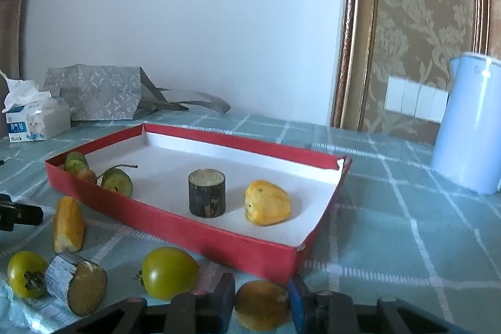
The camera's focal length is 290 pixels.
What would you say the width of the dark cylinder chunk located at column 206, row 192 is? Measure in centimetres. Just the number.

3.3

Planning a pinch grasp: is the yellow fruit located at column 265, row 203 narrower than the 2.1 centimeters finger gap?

No.

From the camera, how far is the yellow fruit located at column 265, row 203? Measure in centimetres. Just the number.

25.5

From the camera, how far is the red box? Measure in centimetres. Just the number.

20.9

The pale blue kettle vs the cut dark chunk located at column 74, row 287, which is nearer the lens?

cut dark chunk

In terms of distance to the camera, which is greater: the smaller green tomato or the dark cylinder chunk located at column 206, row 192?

dark cylinder chunk

